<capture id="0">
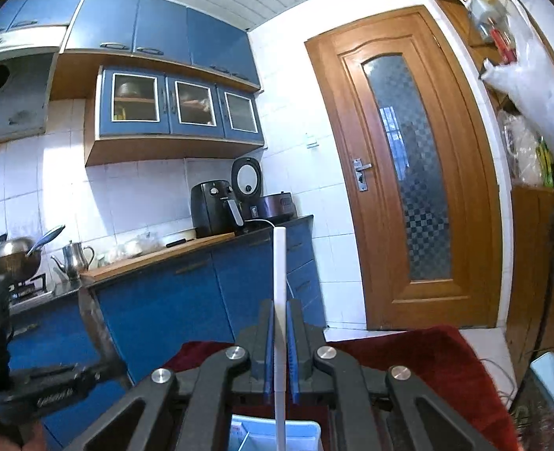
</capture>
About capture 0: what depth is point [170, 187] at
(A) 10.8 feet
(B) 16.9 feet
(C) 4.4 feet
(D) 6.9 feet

(C) 4.4 feet

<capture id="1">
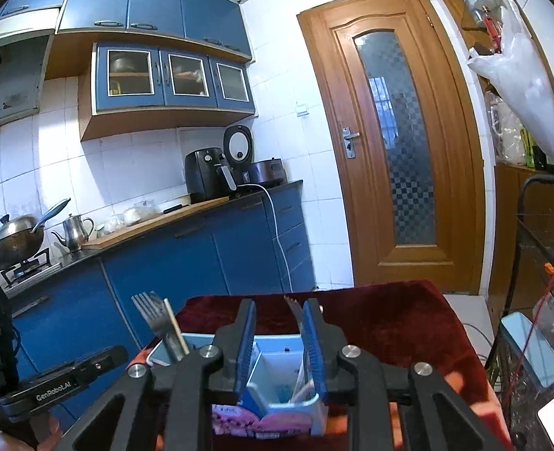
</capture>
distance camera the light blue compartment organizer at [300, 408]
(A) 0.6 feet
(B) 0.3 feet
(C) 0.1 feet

(A) 0.6 feet

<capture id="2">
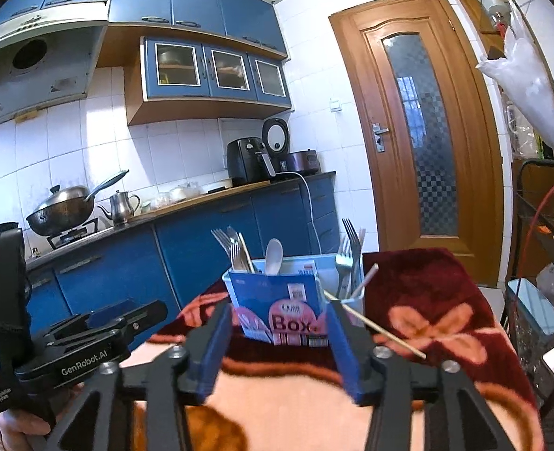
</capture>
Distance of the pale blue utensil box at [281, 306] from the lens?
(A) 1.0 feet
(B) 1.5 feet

(A) 1.0 feet

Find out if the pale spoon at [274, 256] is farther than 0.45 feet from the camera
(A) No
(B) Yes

(B) Yes

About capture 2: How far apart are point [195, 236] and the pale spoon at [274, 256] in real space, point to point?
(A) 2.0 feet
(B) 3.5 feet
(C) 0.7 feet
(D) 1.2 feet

(A) 2.0 feet

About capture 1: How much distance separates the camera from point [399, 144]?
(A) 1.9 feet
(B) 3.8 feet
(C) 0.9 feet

(B) 3.8 feet

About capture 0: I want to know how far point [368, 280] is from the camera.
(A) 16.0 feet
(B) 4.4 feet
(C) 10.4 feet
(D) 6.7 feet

(B) 4.4 feet

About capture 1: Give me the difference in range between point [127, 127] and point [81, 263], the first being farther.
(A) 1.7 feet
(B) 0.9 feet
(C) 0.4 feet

(A) 1.7 feet

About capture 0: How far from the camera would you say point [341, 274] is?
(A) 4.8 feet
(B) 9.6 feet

(A) 4.8 feet

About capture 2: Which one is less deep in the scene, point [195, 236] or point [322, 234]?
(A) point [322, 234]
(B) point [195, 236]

(B) point [195, 236]

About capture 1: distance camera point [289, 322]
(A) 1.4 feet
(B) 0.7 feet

(A) 1.4 feet

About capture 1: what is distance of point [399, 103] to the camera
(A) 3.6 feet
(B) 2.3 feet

(A) 3.6 feet

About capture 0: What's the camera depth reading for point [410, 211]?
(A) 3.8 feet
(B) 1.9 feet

(A) 3.8 feet

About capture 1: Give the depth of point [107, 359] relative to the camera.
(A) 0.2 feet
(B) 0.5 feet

(B) 0.5 feet

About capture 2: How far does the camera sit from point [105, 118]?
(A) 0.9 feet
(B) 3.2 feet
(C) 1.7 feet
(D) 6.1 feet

(B) 3.2 feet

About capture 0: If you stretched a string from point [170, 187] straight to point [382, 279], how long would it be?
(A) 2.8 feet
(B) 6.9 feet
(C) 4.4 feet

(C) 4.4 feet

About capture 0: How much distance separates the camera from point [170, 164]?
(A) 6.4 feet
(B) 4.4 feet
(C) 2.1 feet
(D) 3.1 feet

(B) 4.4 feet

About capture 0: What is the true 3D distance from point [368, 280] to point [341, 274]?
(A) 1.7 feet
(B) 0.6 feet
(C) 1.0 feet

(B) 0.6 feet

